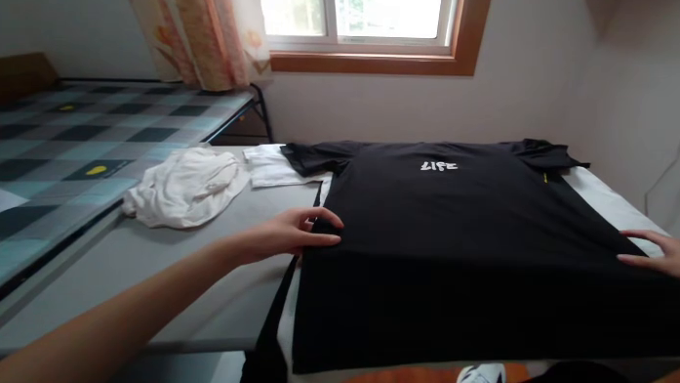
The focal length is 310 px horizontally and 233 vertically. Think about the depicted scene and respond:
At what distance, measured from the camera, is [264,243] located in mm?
380

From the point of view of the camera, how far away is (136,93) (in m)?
1.285

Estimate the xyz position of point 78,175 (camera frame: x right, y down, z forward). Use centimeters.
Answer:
(-61.0, -6.4, 86.7)

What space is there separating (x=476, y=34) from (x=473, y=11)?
11.1 centimetres

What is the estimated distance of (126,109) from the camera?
1.160 metres

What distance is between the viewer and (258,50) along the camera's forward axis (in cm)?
120.2

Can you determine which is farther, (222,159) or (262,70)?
(262,70)

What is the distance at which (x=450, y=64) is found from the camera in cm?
114.9

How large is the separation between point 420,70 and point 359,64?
0.265 m

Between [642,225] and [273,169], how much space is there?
0.641 m

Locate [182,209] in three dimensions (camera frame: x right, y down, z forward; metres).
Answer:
(-0.233, 0.028, 0.540)

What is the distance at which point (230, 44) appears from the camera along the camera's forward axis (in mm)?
1103

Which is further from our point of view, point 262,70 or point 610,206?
point 262,70

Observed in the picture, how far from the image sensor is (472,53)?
1071 millimetres

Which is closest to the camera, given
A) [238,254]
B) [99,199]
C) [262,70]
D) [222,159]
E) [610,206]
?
[238,254]

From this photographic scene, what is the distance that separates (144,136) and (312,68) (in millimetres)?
679

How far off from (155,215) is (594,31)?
1588 mm

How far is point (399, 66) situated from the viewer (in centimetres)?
118.3

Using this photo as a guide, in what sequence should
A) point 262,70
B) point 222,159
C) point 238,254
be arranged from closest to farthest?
point 238,254
point 222,159
point 262,70

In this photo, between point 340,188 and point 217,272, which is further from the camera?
point 340,188

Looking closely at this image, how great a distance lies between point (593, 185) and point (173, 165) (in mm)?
772

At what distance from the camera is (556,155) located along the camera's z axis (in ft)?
1.947

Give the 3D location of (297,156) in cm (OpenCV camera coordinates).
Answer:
(-8.6, -9.9, 66.6)
